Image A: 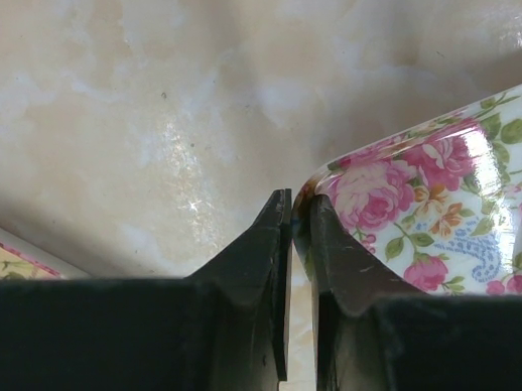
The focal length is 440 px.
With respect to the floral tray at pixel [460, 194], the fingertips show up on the left side of the frame.
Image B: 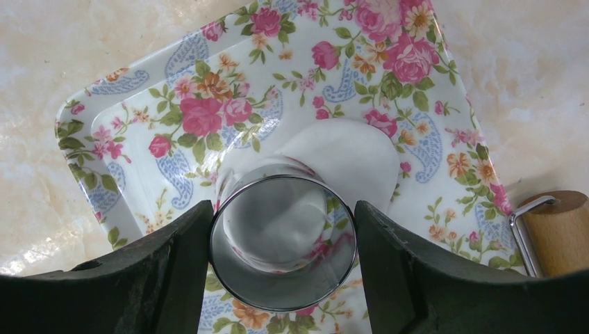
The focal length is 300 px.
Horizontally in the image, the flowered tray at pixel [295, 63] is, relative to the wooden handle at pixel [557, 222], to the left.
